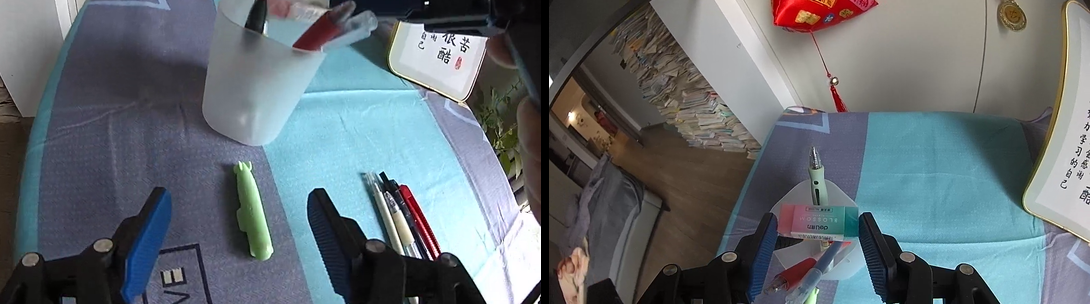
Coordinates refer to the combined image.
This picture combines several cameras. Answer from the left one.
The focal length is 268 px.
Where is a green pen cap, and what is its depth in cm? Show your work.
Location: (253, 211)
Edges: (236, 214), (263, 207)
Apparent span = √((263 - 236)² + (214 - 207)²) = 28 px
Actual span ≈ 1.8 cm
Depth = focal length · actual span / apparent span = 268 · 1.8 / 28 = 17.2 cm
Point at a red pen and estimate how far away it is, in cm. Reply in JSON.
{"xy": [323, 30], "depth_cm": 11.7}
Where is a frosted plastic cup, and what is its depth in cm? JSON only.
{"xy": [259, 76], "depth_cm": 14.9}
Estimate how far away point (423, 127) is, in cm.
27.0
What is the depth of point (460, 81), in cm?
31.7
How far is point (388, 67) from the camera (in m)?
0.313
